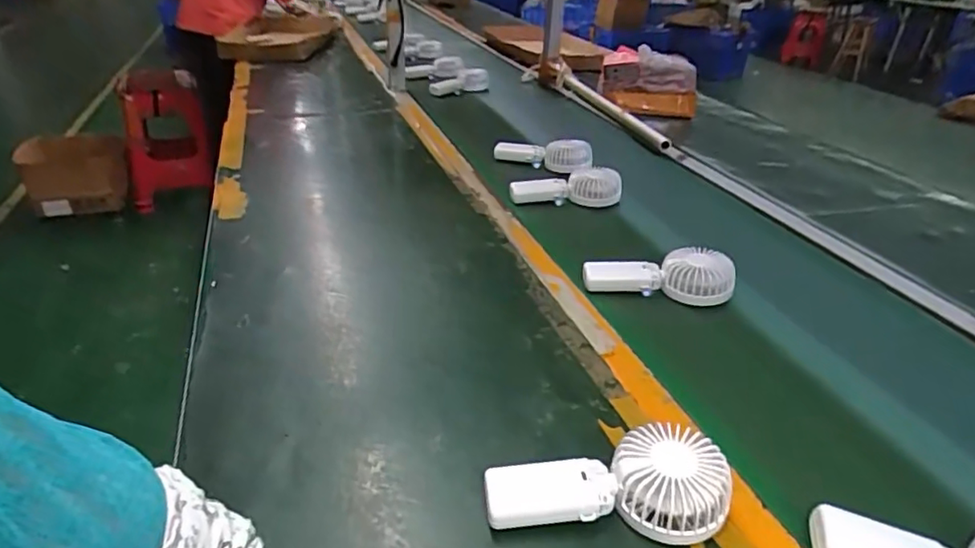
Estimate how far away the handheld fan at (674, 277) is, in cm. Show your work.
Edges: (584, 263), (735, 283)
Physical size: about 19.7 cm
Size in the image = sqrt((735 - 584)^2 + (283 - 263)^2) = 152 px
Focal length: about 580 px
Distance from the camera = focal length * physical size / size in the image = 580 * 19.7 / 152 = 75.2 cm
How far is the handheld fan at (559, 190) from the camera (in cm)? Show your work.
Edges: (509, 188), (622, 188)
Physical size: about 19.4 cm
Size in the image = 622 - 509 = 113 px
Distance from the camera = focal length * physical size / size in the image = 580 * 19.4 / 113 = 99.6 cm
